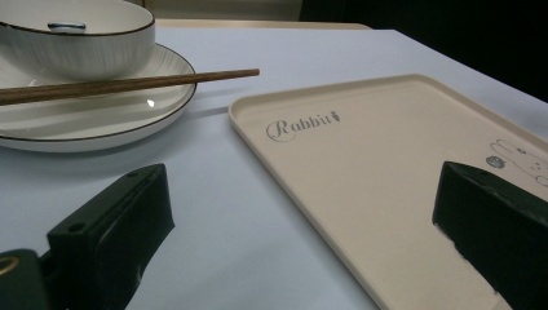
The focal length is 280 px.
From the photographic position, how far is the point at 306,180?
0.234 meters

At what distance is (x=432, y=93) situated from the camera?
0.437 meters

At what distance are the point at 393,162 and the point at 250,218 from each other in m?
0.164

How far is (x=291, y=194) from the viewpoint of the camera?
0.213 metres

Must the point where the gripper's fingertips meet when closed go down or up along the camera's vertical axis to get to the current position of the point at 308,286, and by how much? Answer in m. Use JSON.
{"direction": "down", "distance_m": 0.072}

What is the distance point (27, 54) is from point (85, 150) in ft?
0.251

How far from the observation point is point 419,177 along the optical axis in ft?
0.885

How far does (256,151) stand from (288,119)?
74 millimetres

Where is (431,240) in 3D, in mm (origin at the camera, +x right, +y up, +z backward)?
(121, -66, -214)

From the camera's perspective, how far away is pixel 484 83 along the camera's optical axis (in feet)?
1.762

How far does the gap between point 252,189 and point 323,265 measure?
0.076 metres

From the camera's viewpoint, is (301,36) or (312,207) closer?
(312,207)

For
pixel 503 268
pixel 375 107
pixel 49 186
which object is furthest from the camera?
pixel 375 107

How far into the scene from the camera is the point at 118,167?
20.5 cm

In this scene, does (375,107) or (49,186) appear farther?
(375,107)

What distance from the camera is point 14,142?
6.62 inches

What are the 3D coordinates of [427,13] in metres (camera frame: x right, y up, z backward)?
(0.506, 0.470, -0.921)

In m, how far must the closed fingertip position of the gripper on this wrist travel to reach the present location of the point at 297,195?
0.099

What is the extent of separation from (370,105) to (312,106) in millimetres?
87

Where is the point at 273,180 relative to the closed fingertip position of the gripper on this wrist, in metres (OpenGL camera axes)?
(-0.010, -0.013, -0.116)

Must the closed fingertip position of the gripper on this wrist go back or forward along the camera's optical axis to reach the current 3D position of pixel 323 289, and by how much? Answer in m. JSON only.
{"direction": "forward", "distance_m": 0.056}

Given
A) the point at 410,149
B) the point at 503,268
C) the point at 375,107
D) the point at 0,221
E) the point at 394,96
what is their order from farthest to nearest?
the point at 394,96
the point at 375,107
the point at 410,149
the point at 0,221
the point at 503,268

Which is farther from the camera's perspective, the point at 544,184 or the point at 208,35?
the point at 208,35

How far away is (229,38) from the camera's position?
0.432 meters

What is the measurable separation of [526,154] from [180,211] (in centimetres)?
41.6

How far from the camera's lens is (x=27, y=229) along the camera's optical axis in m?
0.159

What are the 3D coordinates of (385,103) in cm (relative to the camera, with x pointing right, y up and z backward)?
(14.9, 6.8, -37.3)
